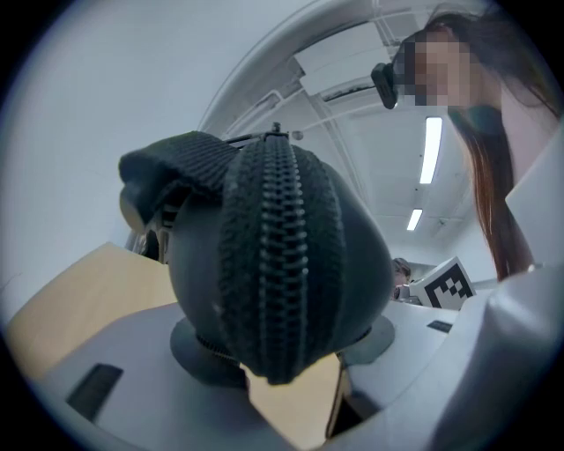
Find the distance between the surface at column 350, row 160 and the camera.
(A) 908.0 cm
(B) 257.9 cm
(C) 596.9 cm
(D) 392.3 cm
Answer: (B) 257.9 cm
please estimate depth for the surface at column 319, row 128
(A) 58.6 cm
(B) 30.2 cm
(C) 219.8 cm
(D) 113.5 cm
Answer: (C) 219.8 cm
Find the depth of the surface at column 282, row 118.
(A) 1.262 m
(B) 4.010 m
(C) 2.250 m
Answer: (C) 2.250 m
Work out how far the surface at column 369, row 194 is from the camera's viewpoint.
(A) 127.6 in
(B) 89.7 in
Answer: (A) 127.6 in
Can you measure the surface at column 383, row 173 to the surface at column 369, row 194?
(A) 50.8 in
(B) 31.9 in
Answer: (B) 31.9 in
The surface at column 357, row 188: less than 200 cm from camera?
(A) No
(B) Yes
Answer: (A) No
